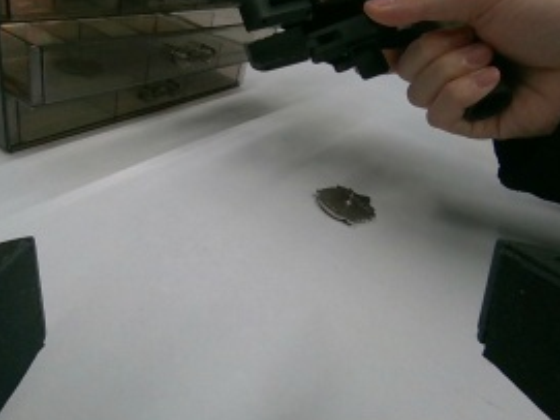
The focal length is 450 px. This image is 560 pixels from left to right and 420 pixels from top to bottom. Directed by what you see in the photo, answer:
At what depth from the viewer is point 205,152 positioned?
30.1cm

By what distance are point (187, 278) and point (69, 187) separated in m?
0.089

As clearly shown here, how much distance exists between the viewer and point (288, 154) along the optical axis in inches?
13.04

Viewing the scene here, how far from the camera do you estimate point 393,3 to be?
261 millimetres

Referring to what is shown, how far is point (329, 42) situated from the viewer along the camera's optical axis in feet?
0.951

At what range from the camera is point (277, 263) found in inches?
8.97

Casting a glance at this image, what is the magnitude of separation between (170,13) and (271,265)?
0.625ft

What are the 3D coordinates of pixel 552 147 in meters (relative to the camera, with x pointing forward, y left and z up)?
(0.275, -0.152, 0.035)

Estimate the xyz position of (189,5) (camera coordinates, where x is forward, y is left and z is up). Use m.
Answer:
(0.310, 0.064, 0.143)

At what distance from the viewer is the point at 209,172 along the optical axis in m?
0.281

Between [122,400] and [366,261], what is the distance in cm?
15.0

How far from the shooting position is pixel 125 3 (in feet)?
0.858

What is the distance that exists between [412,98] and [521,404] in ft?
0.586

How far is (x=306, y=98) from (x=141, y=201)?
9.58 inches

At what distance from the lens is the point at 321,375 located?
7.08 inches

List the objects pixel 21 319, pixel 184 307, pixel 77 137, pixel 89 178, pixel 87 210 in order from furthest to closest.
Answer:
pixel 77 137 → pixel 89 178 → pixel 87 210 → pixel 184 307 → pixel 21 319

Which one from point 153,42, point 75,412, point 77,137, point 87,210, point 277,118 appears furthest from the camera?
point 277,118

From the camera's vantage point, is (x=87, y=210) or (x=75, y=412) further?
(x=87, y=210)

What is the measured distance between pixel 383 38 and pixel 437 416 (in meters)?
0.218

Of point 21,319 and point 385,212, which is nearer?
point 21,319

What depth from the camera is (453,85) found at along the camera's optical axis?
269 mm

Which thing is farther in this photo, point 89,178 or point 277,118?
point 277,118

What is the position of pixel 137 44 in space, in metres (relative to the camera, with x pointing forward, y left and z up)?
(0.284, 0.093, 0.108)
